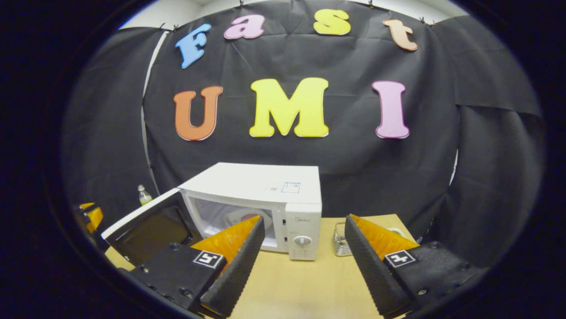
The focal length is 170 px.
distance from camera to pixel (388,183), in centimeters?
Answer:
65.8 cm
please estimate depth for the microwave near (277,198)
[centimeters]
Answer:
37.7 cm
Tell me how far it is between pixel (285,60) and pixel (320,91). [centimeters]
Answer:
23.9 cm
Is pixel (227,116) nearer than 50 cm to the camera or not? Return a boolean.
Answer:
False
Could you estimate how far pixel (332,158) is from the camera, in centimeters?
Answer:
68.2 cm
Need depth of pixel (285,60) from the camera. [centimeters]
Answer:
61.5 cm
